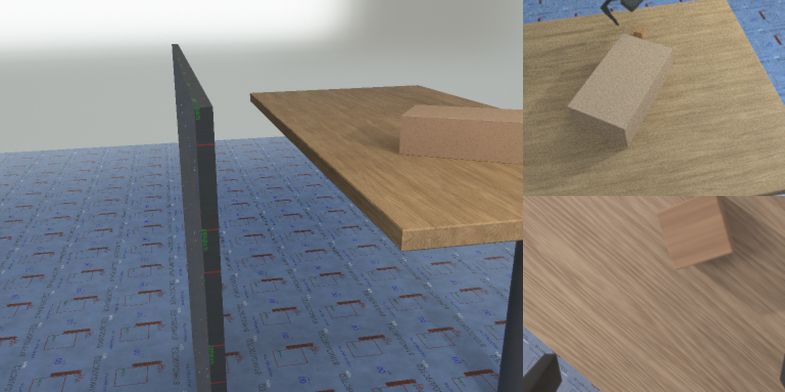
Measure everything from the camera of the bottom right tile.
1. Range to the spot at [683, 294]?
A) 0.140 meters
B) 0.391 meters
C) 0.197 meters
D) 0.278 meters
A) 0.140 meters
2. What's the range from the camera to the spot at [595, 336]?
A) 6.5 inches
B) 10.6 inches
A) 6.5 inches
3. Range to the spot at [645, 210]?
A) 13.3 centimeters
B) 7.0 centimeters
A) 13.3 centimeters
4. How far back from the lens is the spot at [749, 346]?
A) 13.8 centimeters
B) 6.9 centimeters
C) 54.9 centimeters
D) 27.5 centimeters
A) 13.8 centimeters
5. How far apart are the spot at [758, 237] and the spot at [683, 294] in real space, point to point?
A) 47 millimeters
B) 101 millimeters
A) 47 millimeters
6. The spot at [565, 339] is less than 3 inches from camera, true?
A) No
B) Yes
A) No
